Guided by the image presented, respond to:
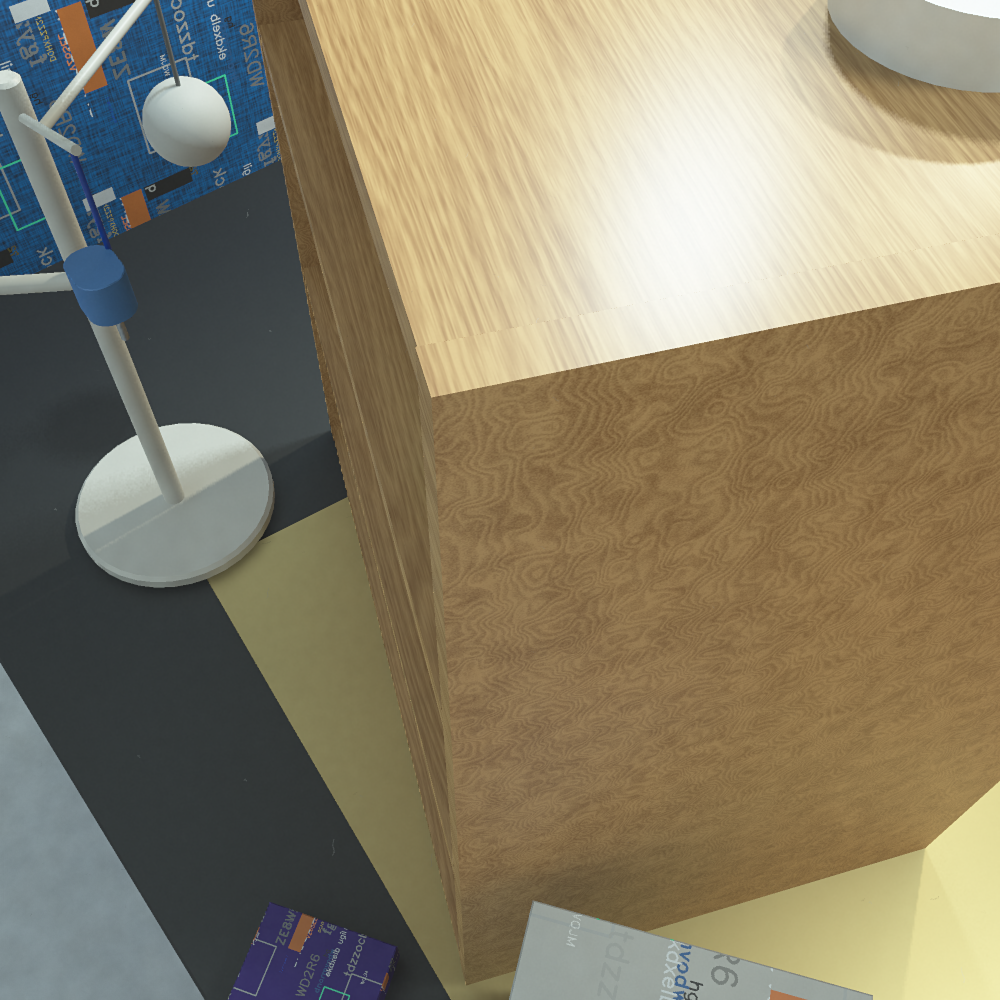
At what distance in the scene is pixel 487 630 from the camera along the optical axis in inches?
11.26

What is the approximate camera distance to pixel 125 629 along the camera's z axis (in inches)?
31.36

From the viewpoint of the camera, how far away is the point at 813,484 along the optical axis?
271mm

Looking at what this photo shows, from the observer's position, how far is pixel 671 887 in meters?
0.59

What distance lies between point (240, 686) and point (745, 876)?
0.37m

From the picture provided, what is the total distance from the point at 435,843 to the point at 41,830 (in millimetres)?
939

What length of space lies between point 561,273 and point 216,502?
0.67 meters

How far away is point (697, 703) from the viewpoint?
1.227 ft

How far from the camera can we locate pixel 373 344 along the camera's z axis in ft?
1.50

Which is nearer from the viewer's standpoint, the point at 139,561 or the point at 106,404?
the point at 139,561

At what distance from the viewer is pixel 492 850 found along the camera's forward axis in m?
0.45

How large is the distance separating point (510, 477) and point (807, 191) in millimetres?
94

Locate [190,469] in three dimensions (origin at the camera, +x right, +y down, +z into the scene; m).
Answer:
(-0.251, -0.025, 0.864)

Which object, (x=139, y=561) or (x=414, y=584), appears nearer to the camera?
(x=414, y=584)

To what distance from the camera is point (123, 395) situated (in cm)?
73.7

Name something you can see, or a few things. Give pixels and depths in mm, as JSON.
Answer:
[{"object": "plug", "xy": [101, 287], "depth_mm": 532}]

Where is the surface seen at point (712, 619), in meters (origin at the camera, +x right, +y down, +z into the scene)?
(0.064, 0.036, 0.320)

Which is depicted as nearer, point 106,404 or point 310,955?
point 310,955
